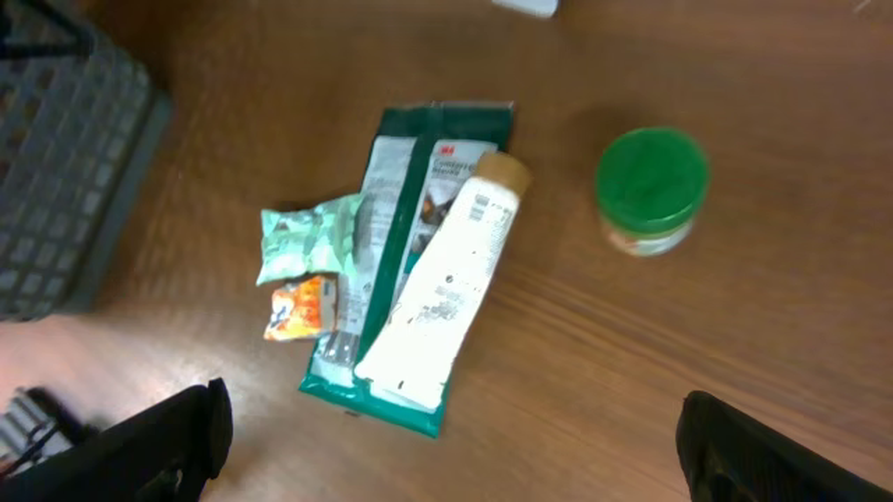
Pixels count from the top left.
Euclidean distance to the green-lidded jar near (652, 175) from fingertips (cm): 25
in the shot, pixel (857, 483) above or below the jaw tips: below
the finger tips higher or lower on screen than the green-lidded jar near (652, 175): lower
